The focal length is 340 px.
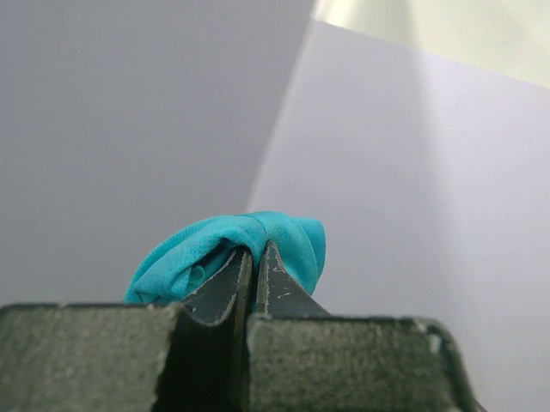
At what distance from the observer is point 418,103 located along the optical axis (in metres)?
0.691

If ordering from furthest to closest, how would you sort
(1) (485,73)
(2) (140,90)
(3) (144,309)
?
(1) (485,73) > (2) (140,90) > (3) (144,309)

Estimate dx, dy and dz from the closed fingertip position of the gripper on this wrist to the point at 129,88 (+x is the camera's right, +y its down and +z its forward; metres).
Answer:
(-0.198, -0.186, 0.322)

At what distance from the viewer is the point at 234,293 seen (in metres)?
0.087

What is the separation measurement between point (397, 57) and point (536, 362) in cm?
65.4

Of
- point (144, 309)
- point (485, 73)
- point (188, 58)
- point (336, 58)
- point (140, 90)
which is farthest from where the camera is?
point (336, 58)

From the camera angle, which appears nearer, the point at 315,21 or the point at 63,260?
the point at 63,260

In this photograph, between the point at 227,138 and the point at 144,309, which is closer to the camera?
the point at 144,309

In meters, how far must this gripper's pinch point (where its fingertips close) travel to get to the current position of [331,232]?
0.679

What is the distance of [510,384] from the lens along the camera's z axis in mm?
644

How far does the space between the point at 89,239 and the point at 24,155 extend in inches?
6.56

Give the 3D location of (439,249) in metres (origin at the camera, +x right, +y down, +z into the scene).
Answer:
(0.342, 0.085, 0.691)

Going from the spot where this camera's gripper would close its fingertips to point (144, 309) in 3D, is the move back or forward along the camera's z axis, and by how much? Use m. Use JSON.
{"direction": "back", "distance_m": 0.115}

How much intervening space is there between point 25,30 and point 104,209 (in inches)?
10.01

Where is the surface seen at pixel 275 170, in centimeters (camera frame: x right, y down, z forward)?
(0.4, -9.9, 88.1)

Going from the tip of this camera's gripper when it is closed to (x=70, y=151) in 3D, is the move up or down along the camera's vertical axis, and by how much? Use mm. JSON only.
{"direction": "up", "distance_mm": 92}

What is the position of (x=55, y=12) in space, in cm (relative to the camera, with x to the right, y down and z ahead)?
(-23.9, -21.5, 36.5)

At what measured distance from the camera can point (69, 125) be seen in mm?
423

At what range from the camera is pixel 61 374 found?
30mm

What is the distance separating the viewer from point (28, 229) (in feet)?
1.427

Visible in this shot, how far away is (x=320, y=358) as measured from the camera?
3.1cm

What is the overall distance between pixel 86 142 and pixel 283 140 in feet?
1.656

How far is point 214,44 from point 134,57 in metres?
0.158

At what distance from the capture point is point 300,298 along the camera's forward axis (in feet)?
0.278

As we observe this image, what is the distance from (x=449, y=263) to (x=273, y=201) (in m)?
0.435

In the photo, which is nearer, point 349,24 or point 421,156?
point 421,156

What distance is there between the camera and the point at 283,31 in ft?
2.315
